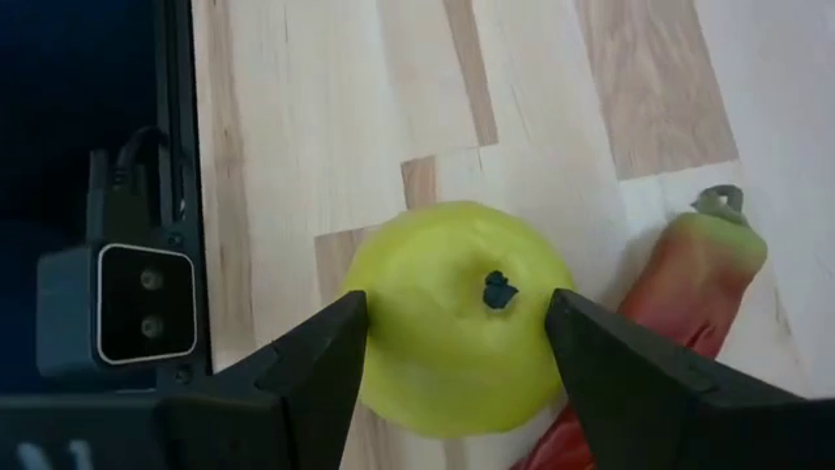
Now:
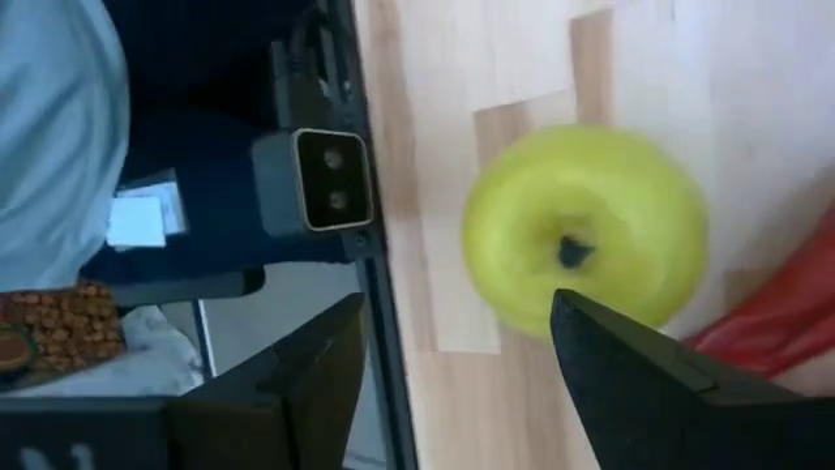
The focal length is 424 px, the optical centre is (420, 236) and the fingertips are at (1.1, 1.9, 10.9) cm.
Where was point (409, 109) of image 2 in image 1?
[248, 229]
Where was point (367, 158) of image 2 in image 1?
[195, 281]
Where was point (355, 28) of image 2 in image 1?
[198, 151]
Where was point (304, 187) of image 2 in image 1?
[102, 310]
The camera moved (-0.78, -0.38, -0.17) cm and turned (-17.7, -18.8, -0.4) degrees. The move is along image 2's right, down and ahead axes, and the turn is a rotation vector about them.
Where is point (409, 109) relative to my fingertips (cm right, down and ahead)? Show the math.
Same point in image 1: (248, 229)
Lens distortion: small
Without the rotation = (248, 229) rotated by (17.7, 18.8, 0.4) degrees = (392, 97)
Shift in x = 392 - 409 = -17 px
Pixels from centre = 392 - 420 = -28 px
Depth = (focal length * move right - pixels from centre * move ahead) / shift = (424 * (-0.78) - (-28) * (-0.17)) / (-17) = (-330.72 - 4.76) / (-17) = -335.48 / (-17) = 19.7 cm
Right of the camera = (x - centre x) * depth / focal length = (409 - 420) * 19.7 / 424 = -0.5 cm
Down from the camera = (y - centre y) * depth / focal length = (109 - 236) * 19.7 / 424 = -5.9 cm
From the fingertips = (right, down, depth) - fingertips = (-0.5, -5.9, 19.7) - (1.1, 1.9, 10.9) = (-1.6, -7.8, 8.8) cm
Would closing now pinch that exact spot? no
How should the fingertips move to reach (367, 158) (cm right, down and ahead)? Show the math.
Same point in image 1: (195, 281)
Lens distortion: small
Without the rotation = (195, 281) rotated by (17.7, 18.8, 0.4) degrees = (351, 149)
Shift in x = 351 - 367 = -16 px
Pixels from centre = 351 - 420 = -69 px
Depth = (focal length * move right - pixels from centre * move ahead) / shift = (424 * (-0.78) - (-69) * (-0.17)) / (-16) = (-330.72 - 11.73) / (-16) = -342.45 / (-16) = 21.4 cm
Right of the camera = (x - centre x) * depth / focal length = (367 - 420) * 21.4 / 424 = -2.7 cm
Down from the camera = (y - centre y) * depth / focal length = (158 - 236) * 21.4 / 424 = -3.9 cm
From the fingertips = (right, down, depth) - fingertips = (-2.7, -3.9, 21.4) - (1.1, 1.9, 10.9) = (-3.8, -5.8, 10.5) cm
Would closing now pinch that exact spot? no
